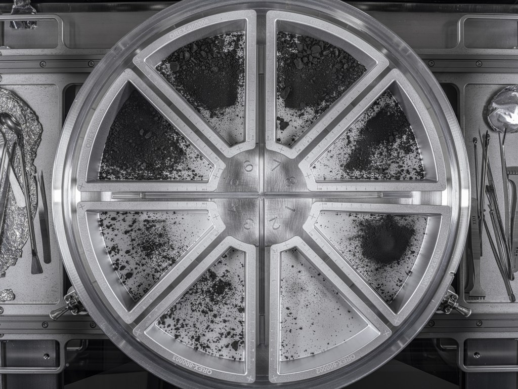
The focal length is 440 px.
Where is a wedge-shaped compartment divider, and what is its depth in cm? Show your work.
Position in the image: (106, 262)
Edges: (92, 272), (218, 217)
Apparent size = sqrt((218 - 92)^2 + (272 - 217)^2) = 137 px
True size ≈ 13.3 cm
Depth = focal length * true size / apparent size = 440 * 13.3 / 137 = 42.7 cm
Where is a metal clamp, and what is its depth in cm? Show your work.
Position in the image: (69, 305)
Edges: (50, 318), (79, 299)
Apparent size = sqrt((79 - 50)^2 + (318 - 299)^2) = 35 px
True size ≈ 3.5 cm
Depth = focal length * true size / apparent size = 440 * 3.5 / 35 = 44.0 cm
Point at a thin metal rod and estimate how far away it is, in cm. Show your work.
Position in the image: (499, 263)
Edges: (482, 215), (513, 302)
Apparent size = sqrt((513 - 482)^2 + (302 - 215)^2) = 92 px
True size ≈ 10.0 cm
Depth = focal length * true size / apparent size = 440 * 10.0 / 92 = 47.8 cm
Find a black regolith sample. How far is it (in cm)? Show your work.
Position in the image: (212, 81)
Edges: (195, 41), (239, 142)
Apparent size = sqrt((239 - 195)^2 + (142 - 41)^2) = 110 px
True size ≈ 11.1 cm
Depth = focal length * true size / apparent size = 440 * 11.1 / 110 = 44.4 cm
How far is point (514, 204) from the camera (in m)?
0.47
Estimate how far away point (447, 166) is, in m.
0.42
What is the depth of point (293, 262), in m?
0.45
